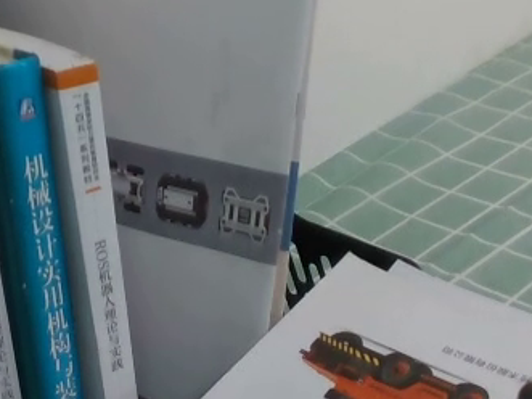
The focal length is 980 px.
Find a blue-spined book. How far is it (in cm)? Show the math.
Pixel: (7, 89)
Edge pixels: (7, 301), (69, 292)
Size in pixels = √((69 − 7)² + (301 − 292)²) = 63 px
True size ≈ 2.4 cm
Distance = focal length × true size / size in pixels = 980 × 2.4 / 63 = 37.3 cm
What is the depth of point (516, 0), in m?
1.00
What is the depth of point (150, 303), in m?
0.50
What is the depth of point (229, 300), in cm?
47.0
